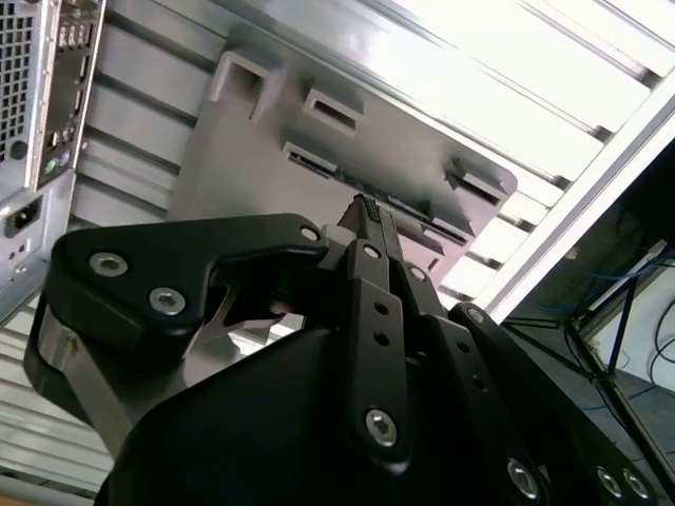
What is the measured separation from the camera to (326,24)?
0.250 metres

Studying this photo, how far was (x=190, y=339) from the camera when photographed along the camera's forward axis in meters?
0.075

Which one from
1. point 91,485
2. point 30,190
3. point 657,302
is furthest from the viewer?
point 657,302

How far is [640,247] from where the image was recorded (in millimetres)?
1153

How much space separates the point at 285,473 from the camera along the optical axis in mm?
60

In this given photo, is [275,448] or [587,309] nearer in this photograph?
[275,448]

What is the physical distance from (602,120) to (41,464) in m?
0.694

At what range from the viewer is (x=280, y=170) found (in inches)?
11.62

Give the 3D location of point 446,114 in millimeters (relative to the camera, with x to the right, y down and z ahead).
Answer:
(73, -89, 275)

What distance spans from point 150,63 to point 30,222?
0.141 metres

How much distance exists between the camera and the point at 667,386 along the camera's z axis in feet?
4.738

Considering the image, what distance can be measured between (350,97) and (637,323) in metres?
1.399

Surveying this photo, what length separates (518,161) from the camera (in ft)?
0.954

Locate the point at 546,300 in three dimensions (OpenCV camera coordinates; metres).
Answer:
(0.687, 0.168, 1.354)

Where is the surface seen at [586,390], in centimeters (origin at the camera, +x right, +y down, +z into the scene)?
(100.0, 56.2, 164.8)

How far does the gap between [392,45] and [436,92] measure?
0.040 meters

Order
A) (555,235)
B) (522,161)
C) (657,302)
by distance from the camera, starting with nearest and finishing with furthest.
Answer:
(522,161) < (555,235) < (657,302)

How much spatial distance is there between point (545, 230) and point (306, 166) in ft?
0.625

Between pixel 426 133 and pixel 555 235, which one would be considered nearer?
pixel 426 133

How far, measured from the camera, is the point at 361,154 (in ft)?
0.940

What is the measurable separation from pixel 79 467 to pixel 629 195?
1.316 metres

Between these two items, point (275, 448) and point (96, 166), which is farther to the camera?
point (96, 166)

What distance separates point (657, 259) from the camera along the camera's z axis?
3.463 feet
